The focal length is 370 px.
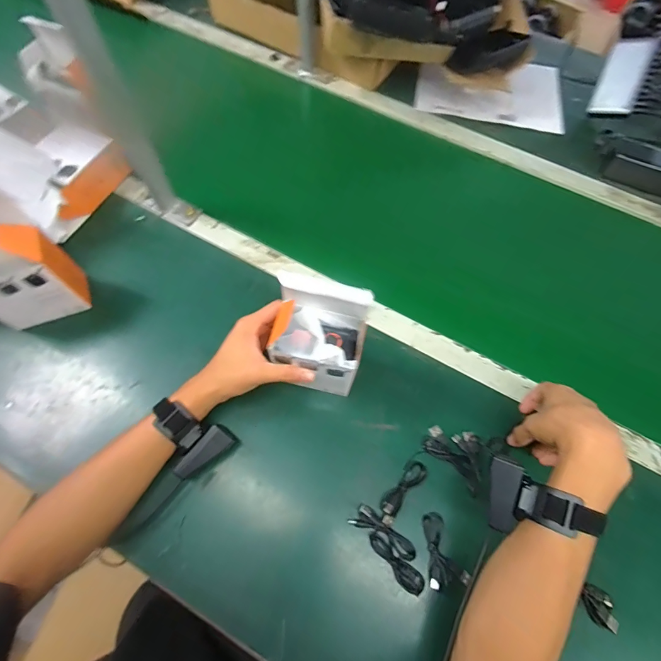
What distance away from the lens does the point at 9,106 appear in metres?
0.605

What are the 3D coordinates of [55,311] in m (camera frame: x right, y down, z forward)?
(-0.365, -0.025, 0.491)

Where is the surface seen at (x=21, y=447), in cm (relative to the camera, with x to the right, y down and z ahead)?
(-37.4, 14.2, 44.8)

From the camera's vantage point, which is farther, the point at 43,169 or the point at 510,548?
the point at 43,169

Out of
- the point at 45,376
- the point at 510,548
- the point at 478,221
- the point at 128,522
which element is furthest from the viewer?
the point at 478,221

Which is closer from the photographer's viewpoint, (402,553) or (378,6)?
(402,553)

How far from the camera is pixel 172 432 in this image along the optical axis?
402 mm

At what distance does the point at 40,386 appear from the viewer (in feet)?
1.530

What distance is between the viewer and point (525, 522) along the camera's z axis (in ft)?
1.189

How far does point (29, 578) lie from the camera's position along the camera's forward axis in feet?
1.134

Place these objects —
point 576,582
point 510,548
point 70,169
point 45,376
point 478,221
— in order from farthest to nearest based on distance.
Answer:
point 478,221 → point 70,169 → point 45,376 → point 510,548 → point 576,582

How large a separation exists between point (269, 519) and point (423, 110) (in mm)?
772

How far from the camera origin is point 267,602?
0.398 metres

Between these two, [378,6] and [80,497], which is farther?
[378,6]

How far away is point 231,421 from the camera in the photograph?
456 millimetres

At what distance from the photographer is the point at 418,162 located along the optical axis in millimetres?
756

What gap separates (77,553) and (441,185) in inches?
31.88

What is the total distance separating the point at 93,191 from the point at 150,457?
42.0 cm

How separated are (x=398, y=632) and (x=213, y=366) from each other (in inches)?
13.46

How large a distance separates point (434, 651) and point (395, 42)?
2.845ft

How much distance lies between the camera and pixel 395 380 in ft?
1.651

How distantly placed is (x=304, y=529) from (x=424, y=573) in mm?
142

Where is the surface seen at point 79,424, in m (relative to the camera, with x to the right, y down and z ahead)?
(-0.306, 0.115, 0.452)
